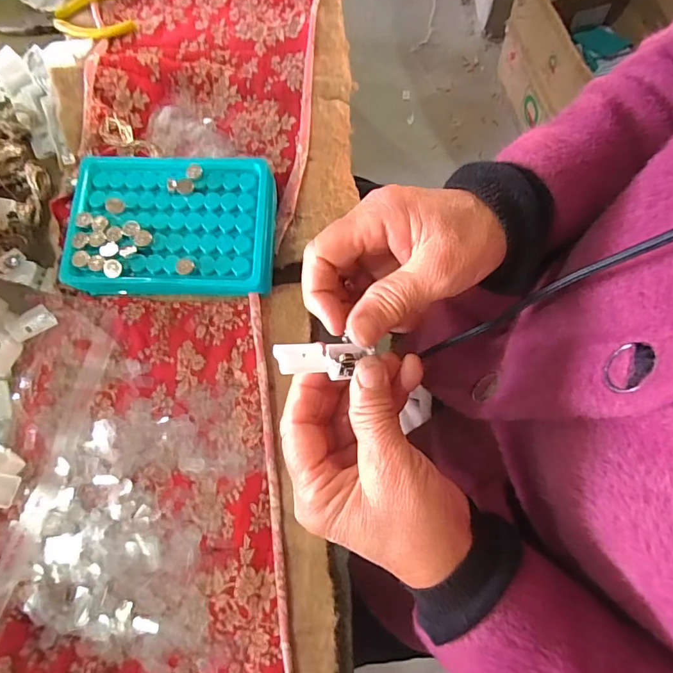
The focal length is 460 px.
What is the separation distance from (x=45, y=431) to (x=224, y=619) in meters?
0.17

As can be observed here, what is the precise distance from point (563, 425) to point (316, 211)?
0.729ft

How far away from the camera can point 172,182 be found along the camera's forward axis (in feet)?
1.06

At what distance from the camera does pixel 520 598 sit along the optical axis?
0.21 metres

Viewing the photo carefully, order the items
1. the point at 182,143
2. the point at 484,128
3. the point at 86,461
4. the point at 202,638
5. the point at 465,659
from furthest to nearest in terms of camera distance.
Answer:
the point at 484,128 > the point at 182,143 > the point at 86,461 > the point at 202,638 > the point at 465,659

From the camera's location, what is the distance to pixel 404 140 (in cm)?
114.8

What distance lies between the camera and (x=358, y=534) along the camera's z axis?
0.22m

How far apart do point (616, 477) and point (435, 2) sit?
146.2 cm

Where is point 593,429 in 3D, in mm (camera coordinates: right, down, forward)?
(143, 52, 246)

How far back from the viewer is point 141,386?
12.78 inches

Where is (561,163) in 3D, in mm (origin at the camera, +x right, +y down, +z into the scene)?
(128, -98, 255)

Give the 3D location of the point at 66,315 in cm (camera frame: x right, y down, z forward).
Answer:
(-19.0, -1.5, 33.7)

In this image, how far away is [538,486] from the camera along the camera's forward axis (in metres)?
0.29

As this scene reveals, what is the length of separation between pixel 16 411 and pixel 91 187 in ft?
0.53

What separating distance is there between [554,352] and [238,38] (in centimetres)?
36.0

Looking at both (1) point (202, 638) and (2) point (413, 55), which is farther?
(2) point (413, 55)

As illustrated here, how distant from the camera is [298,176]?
353mm

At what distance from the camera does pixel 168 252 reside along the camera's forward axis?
1.046 ft

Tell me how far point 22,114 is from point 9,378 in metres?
0.21

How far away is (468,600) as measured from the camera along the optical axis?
213 millimetres

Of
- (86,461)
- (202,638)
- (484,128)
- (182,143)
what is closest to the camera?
(202,638)

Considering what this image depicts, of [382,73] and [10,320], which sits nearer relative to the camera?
[10,320]

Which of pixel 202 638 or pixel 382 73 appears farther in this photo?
pixel 382 73
